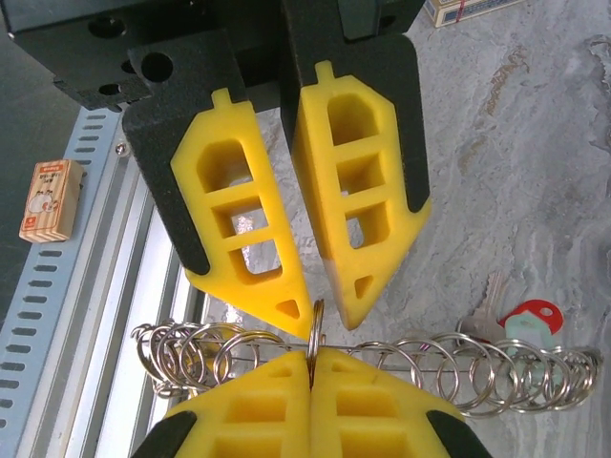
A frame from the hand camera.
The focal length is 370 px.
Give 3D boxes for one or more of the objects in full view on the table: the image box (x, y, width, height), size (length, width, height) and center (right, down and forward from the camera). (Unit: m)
- small cardboard box: [19, 159, 65, 83]; [0.060, 0.032, 0.018]; [-0.182, -0.018, 0.271] m

